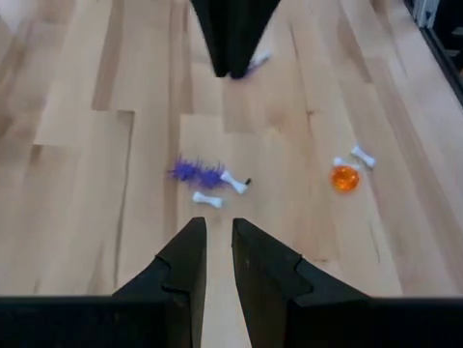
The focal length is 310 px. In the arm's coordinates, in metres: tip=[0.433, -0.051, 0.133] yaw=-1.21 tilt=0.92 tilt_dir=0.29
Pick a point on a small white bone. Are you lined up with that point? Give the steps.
Small white bone: at (201, 198)
Where the gripper would land, going straight down: (189, 304)
Gap right in the image ~ 0.009 m
Gap up in the image ~ 0.084 m
Image right, in the arm's axes = (cos(yaw), sin(yaw)) = (cos(-1.21), sin(-1.21)) = (0.353, -0.936)
Image up, in the arm's axes = (-sin(yaw), cos(yaw)) = (0.936, 0.353)
Move = gap right * image right + gap up * image up = 0.009 * (0.353, -0.936) + 0.084 * (0.936, 0.353) = (0.082, 0.021) m
New position = tip + move = (0.433, -0.051) + (0.082, 0.021) = (0.515, -0.030) m
Distance to move = sqrt(0.082**2 + 0.021**2) = 0.085 m
Lined up (within 0.02 m)? 0.085 >= 0.02, so no
